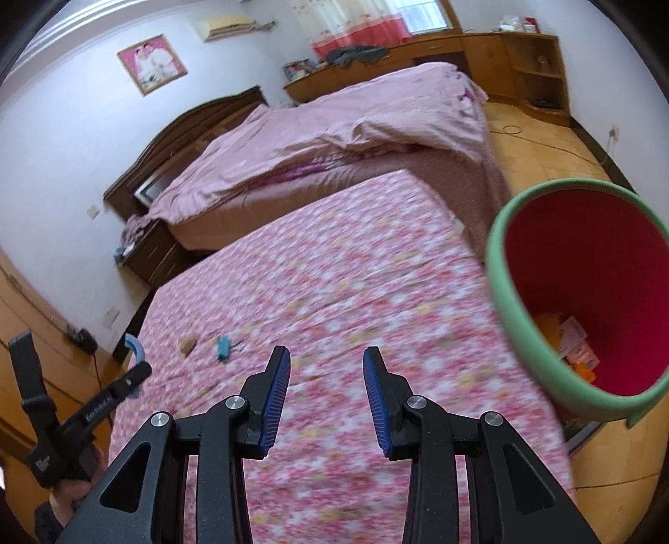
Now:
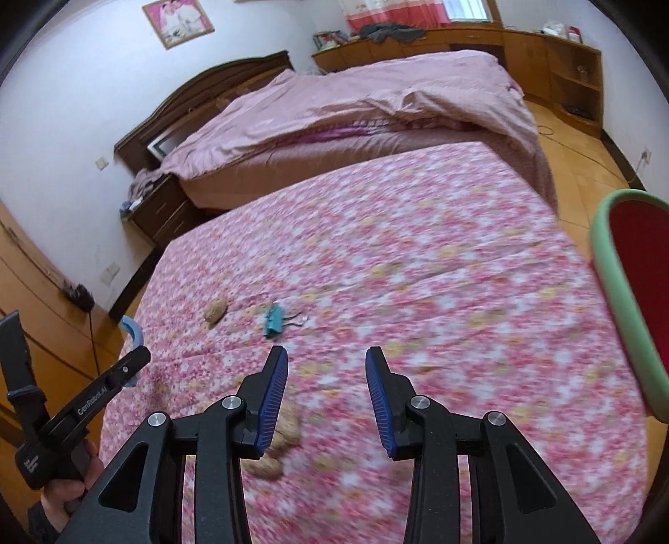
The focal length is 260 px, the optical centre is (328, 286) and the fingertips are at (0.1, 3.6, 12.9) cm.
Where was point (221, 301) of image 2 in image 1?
[191, 337]
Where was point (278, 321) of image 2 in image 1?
[225, 348]
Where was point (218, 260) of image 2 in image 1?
[191, 304]
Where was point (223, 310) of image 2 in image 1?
[193, 344]
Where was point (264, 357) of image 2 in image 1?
[216, 376]
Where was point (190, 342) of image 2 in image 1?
[172, 368]
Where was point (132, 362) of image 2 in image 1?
[134, 376]
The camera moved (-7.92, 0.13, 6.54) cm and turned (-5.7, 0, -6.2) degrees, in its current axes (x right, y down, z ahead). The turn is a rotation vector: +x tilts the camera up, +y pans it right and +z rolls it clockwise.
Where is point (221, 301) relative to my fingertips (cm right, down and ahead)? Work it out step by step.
Match in image 1: (191, 337)
Lens distortion: too large to triangulate
Depth by eye ≈ 24.3 cm
Right of the camera ≈ -10.7 cm
Down from the camera ≈ 1.5 cm
From the fingertips = (right, down, depth) − fingertips = (-10.7, 1.5, 24.3) − (0.1, 3.6, 12.9) = (-10.8, -2.1, 11.4) cm
Between the fingers? no
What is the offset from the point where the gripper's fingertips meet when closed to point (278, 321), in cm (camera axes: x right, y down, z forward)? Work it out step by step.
Match in image 1: (225, 348)
Lens distortion: too large to triangulate
Depth by eye ≈ 20.7 cm
Right of the camera ≈ -4.1 cm
Down from the camera ≈ 2.9 cm
From the fingertips = (right, down, depth) − fingertips = (-4.1, 2.9, 20.7) − (0.1, 3.6, 12.9) = (-4.2, -0.7, 7.8) cm
Between the fingers? no
